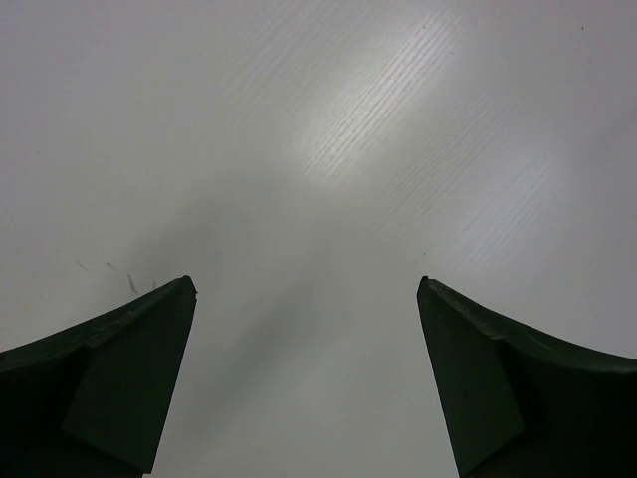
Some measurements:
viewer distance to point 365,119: 30.0 cm
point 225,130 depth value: 29.2 cm
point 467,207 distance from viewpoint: 31.8 cm
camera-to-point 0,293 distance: 29.3 cm
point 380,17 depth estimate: 29.0 cm
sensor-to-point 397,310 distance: 32.5 cm
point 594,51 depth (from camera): 30.9 cm
